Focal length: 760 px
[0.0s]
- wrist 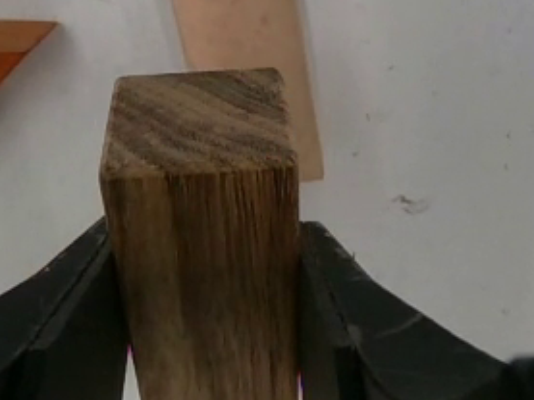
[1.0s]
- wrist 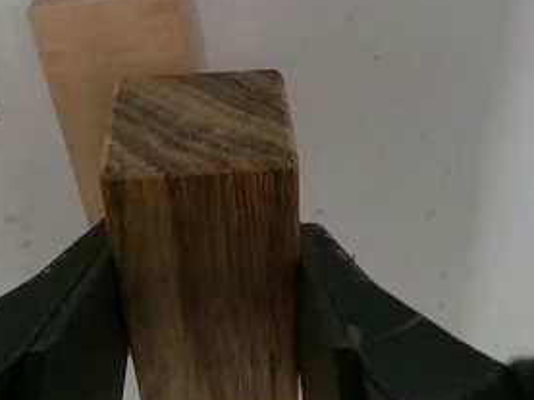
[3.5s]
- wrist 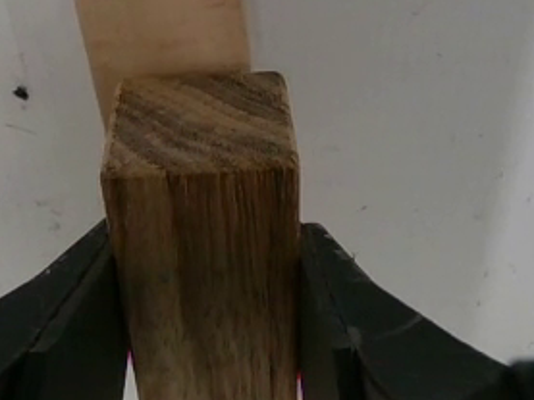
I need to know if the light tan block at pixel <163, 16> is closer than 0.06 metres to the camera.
No.
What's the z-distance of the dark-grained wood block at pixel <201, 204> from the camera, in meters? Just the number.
0.111
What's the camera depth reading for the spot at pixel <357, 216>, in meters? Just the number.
0.178
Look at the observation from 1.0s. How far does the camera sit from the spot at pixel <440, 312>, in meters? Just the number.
0.205
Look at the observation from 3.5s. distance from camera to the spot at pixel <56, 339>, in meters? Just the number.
0.087
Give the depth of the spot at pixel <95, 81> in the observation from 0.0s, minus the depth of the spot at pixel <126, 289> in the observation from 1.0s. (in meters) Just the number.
0.087
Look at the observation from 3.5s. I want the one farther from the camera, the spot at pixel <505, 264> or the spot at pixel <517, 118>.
spot at pixel <505, 264>
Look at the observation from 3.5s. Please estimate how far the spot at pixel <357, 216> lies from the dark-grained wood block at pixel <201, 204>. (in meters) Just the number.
0.074
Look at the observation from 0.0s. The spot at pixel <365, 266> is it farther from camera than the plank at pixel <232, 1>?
Yes.
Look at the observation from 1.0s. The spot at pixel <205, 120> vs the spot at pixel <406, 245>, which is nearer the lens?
spot at pixel <205, 120>
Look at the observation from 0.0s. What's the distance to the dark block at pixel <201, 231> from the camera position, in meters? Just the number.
0.114
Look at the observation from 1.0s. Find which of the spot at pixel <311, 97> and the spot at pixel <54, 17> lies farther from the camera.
spot at pixel <311, 97>
